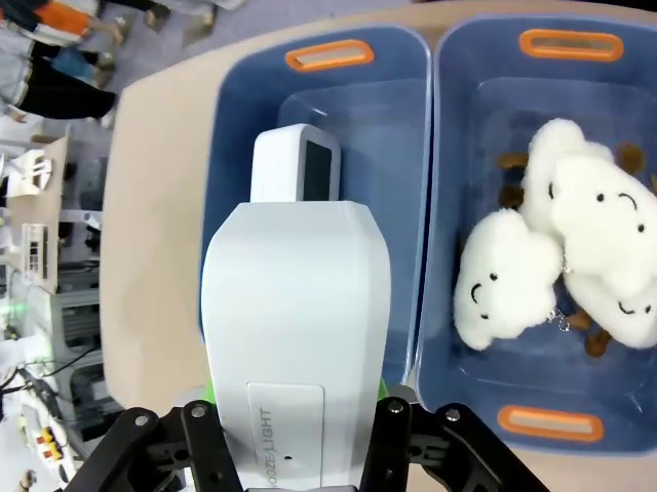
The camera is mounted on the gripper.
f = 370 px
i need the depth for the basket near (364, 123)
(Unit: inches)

12.9 in

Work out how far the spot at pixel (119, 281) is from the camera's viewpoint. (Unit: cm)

56.5 cm

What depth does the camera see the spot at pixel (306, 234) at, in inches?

3.5 in

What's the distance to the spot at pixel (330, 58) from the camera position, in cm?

29.1 cm

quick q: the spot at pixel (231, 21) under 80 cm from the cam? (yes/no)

no

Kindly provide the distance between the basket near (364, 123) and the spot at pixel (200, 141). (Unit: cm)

23.8 cm

